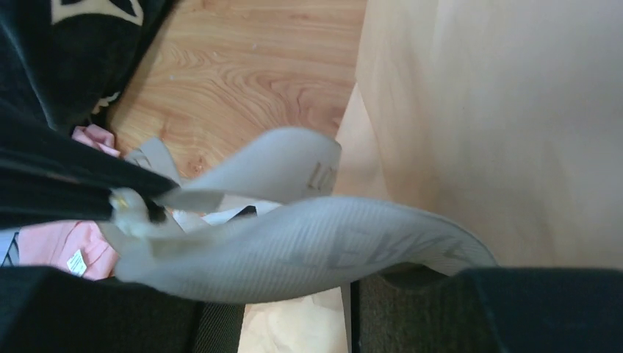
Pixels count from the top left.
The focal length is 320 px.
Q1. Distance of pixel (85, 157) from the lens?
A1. Around 7.5 centimetres.

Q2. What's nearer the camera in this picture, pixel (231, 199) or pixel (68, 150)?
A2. Pixel (68, 150).

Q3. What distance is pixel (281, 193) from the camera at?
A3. Around 9.8 centimetres.

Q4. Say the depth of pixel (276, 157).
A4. Around 9.9 centimetres.

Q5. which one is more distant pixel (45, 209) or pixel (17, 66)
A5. Pixel (17, 66).

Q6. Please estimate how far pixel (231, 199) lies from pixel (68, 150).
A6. Around 4.3 centimetres.

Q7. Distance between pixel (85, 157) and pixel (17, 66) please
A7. Around 42.7 centimetres.

